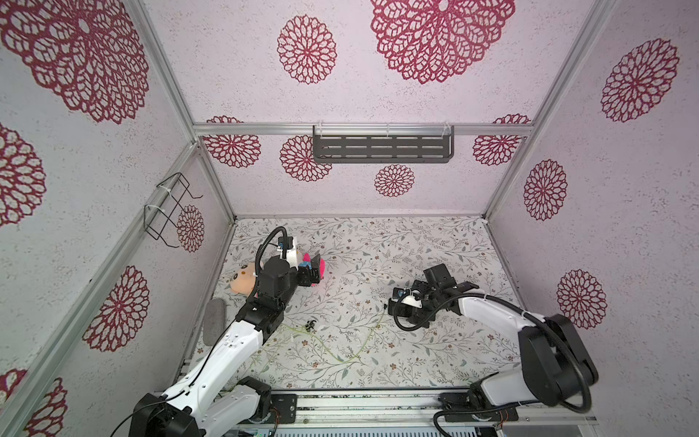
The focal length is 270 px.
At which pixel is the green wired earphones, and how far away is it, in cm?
(310, 326), 89.9 cm
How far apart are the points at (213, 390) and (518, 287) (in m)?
1.077
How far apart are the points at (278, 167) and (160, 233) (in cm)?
50.1
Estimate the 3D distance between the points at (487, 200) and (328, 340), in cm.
91.5
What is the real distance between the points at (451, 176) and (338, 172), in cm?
47.0
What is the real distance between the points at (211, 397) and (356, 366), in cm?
47.2
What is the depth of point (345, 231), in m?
1.189
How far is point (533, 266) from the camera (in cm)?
99.8
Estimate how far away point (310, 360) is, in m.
0.841
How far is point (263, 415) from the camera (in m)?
0.669
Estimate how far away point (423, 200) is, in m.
1.232
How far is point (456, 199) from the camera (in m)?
1.223
